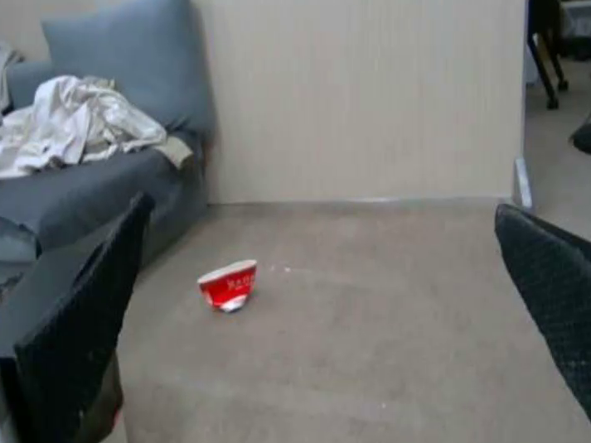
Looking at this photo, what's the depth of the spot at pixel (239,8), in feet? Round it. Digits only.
5
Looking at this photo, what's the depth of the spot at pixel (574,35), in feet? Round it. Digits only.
10
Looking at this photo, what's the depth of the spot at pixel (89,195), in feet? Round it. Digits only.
4
